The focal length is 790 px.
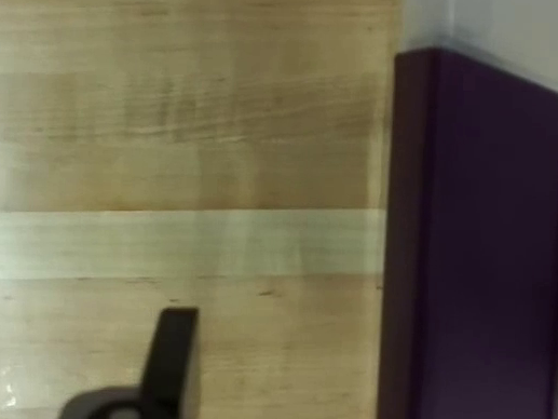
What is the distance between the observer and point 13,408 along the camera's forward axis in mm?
315

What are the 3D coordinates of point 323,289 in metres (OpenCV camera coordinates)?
(0.018, 0.033, 0.323)

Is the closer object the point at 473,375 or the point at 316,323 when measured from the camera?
the point at 473,375

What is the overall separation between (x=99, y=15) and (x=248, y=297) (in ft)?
0.40

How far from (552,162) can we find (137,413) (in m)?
0.09

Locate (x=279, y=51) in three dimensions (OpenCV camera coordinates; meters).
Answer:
(0.000, -0.061, 0.312)

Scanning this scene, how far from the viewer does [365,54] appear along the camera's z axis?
31.5cm

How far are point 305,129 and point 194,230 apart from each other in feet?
0.20

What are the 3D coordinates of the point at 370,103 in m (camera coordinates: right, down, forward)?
(0.036, -0.042, 0.317)

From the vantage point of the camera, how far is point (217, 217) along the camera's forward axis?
0.32 m

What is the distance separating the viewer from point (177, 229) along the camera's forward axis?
1.032 feet

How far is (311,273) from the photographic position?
1.055ft

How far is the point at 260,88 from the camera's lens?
312mm

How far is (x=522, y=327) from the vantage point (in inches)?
6.25

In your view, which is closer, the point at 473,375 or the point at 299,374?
the point at 473,375

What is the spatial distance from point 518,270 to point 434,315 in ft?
0.06

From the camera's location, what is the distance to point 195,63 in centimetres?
30.9

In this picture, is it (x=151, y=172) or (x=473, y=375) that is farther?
(x=151, y=172)

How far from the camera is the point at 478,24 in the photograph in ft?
0.51
